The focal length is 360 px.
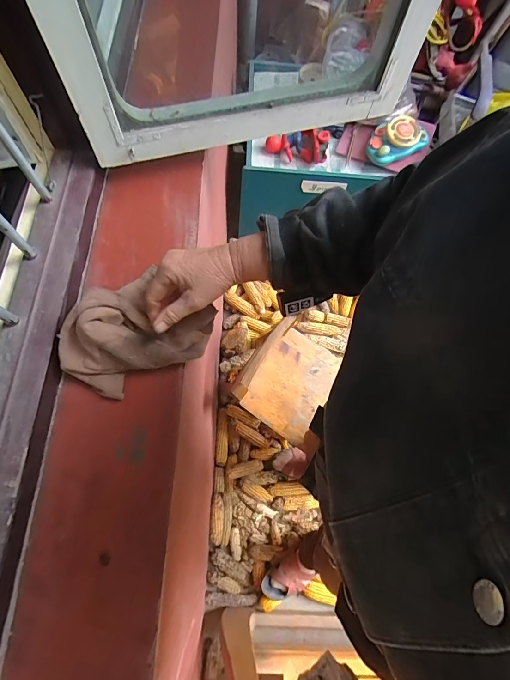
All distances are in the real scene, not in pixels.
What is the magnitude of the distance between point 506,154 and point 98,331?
420mm

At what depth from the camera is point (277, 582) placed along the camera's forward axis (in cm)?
115.0

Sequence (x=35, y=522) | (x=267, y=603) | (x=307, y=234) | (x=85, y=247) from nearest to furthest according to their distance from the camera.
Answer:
(x=307, y=234) < (x=35, y=522) < (x=85, y=247) < (x=267, y=603)

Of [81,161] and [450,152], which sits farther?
[81,161]

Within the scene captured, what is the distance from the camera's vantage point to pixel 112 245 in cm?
58.4

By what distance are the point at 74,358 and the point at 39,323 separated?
0.078 m

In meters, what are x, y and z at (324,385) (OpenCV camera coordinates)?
(0.212, 0.139, 1.086)

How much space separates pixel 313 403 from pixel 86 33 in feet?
3.079

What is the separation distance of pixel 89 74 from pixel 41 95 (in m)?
0.098

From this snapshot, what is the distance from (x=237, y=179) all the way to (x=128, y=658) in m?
1.343

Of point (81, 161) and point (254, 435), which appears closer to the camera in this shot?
point (81, 161)

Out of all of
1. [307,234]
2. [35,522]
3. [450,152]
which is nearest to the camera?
[450,152]

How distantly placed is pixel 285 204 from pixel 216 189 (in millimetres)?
281

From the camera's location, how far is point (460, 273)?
181 millimetres

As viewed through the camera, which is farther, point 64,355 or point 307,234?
point 64,355

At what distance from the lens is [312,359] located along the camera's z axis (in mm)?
1091

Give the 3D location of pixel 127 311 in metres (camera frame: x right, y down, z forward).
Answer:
(-0.164, -0.037, 0.461)

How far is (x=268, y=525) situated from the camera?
1.260 meters

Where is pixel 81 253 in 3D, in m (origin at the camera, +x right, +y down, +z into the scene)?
(-0.267, -0.133, 0.552)

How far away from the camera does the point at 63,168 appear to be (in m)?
0.587

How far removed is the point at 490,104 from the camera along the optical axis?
3.958 ft

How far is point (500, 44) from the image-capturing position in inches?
43.56

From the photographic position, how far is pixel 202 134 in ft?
1.948
